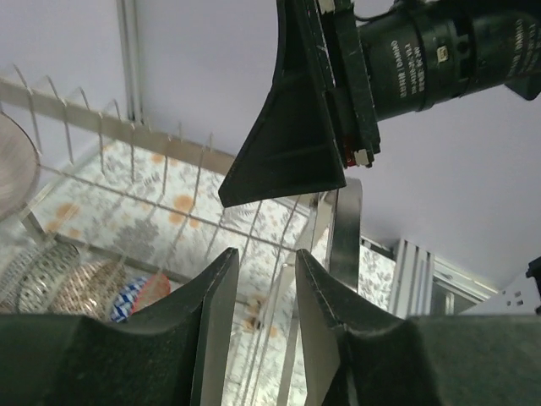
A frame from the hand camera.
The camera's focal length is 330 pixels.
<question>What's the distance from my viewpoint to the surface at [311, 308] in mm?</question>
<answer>80mm.</answer>
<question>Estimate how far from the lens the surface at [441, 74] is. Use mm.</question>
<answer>172mm.</answer>
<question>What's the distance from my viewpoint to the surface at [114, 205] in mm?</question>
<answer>665mm.</answer>
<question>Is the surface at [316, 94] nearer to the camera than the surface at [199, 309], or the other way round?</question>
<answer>The surface at [199, 309].</answer>
